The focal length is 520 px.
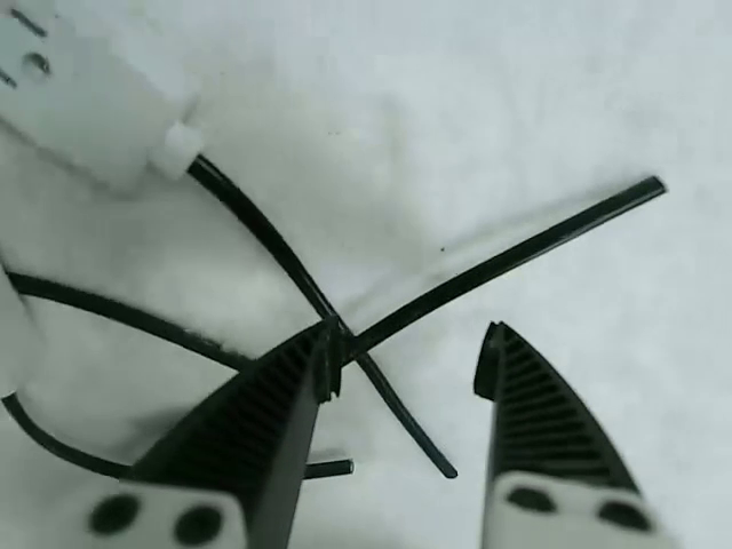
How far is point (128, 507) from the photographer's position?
0.239 ft

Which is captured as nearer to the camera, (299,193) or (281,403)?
(281,403)

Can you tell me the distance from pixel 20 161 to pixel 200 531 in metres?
0.106

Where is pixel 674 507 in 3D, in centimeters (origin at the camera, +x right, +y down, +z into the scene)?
(11.1, 8.5, 18.4)

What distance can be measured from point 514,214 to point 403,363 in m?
0.055

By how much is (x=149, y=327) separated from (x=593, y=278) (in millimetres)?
124

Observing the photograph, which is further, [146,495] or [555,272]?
[555,272]

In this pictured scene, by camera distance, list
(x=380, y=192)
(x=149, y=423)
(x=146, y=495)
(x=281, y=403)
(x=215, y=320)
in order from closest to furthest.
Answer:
(x=146, y=495), (x=281, y=403), (x=380, y=192), (x=215, y=320), (x=149, y=423)

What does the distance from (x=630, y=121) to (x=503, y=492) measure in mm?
89

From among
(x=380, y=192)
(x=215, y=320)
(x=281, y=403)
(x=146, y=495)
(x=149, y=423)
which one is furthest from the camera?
(x=149, y=423)

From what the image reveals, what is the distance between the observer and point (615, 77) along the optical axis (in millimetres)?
115

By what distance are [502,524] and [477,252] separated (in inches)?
3.06

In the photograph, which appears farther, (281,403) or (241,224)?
(241,224)

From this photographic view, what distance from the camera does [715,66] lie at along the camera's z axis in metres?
0.113

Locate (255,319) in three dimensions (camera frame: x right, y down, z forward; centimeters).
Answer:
(-3.0, 1.5, 15.0)

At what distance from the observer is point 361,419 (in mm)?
168

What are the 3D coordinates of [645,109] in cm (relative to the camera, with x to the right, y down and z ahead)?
(6.5, -3.6, 11.8)

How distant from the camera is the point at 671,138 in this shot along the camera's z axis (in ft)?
0.397

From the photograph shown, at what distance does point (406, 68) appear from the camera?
0.115m

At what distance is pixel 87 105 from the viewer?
0.332 ft

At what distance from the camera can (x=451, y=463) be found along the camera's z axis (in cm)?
17.7

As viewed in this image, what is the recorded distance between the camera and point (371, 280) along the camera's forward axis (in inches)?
5.61
